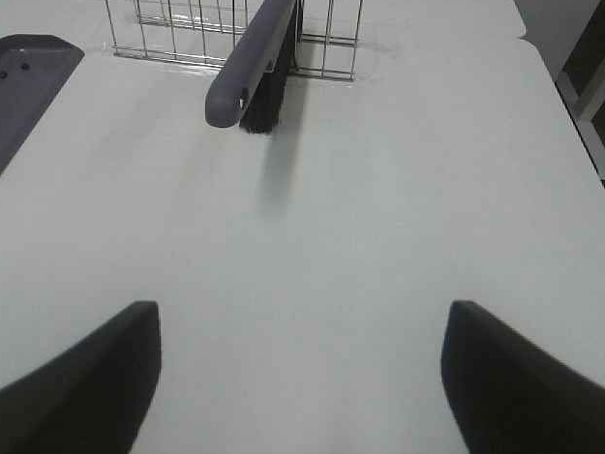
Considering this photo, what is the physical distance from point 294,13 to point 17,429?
56.9cm

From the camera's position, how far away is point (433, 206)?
1.536ft

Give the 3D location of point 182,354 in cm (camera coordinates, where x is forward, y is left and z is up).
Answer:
(35.8, 8.7, -9.3)

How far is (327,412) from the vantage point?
337 mm

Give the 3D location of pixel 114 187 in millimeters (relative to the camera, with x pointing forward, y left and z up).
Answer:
(460, 178, 38)

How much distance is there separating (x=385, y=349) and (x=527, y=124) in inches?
13.59

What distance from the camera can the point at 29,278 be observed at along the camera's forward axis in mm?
392

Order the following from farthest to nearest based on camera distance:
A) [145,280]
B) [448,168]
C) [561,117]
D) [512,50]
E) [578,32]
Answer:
[578,32]
[512,50]
[561,117]
[448,168]
[145,280]

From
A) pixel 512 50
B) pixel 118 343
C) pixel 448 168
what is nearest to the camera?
pixel 118 343

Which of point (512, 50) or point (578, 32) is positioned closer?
point (512, 50)

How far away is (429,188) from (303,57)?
0.26 m

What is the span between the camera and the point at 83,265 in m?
0.40

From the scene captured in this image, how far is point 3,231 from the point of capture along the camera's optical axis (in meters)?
0.42

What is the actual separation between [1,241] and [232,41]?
0.38 m

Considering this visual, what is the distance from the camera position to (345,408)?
1.112 feet

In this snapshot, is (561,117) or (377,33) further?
(377,33)

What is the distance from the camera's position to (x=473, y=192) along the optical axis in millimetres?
484

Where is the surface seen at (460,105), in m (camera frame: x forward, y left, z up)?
(0.574, -0.188, 0.144)

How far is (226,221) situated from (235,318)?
10.0cm

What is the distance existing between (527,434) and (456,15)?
0.74 metres

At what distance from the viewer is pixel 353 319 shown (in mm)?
384

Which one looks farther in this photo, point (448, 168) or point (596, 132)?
point (596, 132)

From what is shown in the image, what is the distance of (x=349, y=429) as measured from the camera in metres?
0.33
